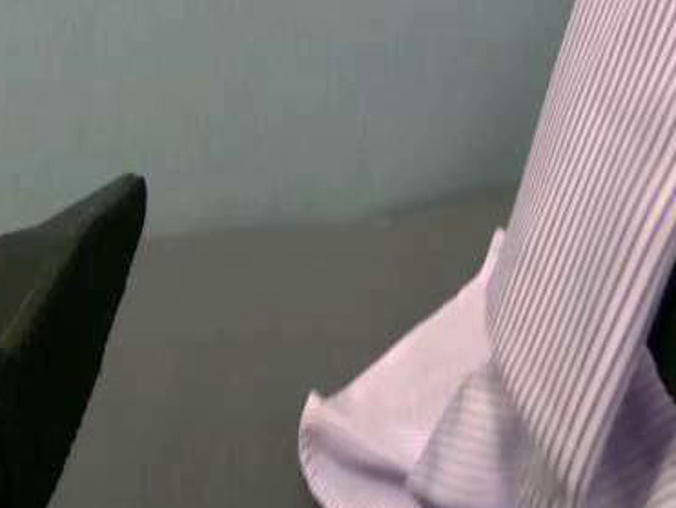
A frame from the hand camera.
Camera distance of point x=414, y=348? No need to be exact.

approx. 12 in

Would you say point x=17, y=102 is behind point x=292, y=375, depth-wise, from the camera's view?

yes

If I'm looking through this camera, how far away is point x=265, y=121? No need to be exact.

approx. 17 in

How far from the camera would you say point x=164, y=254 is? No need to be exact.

approx. 16 in

